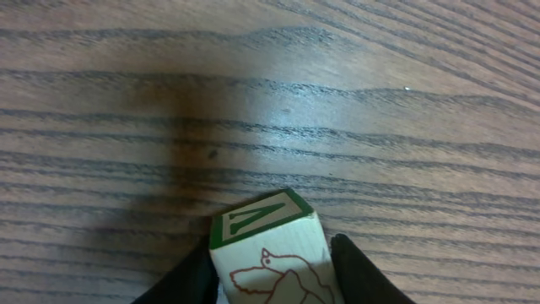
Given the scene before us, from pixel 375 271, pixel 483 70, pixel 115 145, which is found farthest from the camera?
pixel 483 70

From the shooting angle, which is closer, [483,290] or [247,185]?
[247,185]

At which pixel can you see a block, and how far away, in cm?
(262,221), 8.3 cm

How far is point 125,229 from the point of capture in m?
0.093

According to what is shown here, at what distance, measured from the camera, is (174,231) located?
0.096 meters

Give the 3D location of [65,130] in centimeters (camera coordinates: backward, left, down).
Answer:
(-8.8, 6.6, -0.7)

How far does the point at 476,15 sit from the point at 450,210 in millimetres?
79

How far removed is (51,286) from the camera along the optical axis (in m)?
0.091

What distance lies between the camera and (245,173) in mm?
98

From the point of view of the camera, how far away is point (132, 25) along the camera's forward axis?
88 millimetres

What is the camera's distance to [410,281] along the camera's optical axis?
0.113 m

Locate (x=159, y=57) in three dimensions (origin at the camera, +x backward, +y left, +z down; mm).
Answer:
(-91, 37, -31)

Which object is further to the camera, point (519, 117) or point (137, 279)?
point (519, 117)

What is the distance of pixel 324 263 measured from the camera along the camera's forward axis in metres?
0.078

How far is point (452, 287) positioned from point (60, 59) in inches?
6.76

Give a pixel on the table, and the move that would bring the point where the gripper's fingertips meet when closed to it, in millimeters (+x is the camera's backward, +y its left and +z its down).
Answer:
(338, 100), offset (-7, -26, -53)

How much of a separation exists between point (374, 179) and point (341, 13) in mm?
63

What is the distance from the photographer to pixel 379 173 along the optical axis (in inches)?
4.20

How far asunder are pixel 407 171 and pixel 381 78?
38 millimetres
